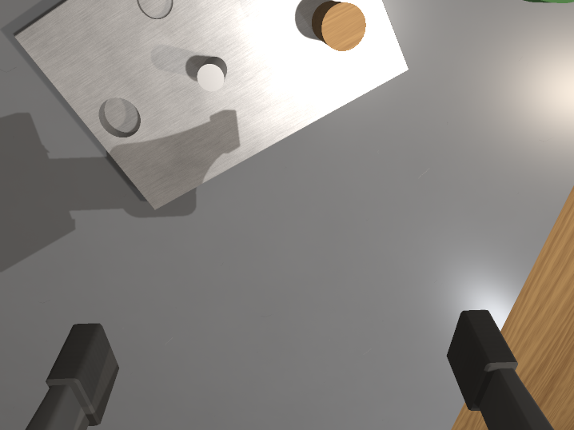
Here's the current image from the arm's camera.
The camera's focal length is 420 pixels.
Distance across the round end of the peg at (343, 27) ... 2.5cm
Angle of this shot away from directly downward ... 28°
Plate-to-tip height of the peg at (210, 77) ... 3.2cm
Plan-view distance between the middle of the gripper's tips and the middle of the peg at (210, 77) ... 4.5cm
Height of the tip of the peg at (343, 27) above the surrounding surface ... 4.6cm
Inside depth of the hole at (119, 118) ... 1.3cm
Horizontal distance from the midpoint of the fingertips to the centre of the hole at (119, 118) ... 10.2cm
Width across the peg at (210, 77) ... 1.6cm
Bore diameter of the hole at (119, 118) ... 2.8cm
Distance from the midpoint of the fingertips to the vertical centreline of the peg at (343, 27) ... 7.4cm
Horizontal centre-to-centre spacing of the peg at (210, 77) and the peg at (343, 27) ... 8.2cm
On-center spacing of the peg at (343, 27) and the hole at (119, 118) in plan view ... 15.8cm
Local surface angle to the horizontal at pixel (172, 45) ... 0°
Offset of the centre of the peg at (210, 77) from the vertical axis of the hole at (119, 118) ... 7.6cm
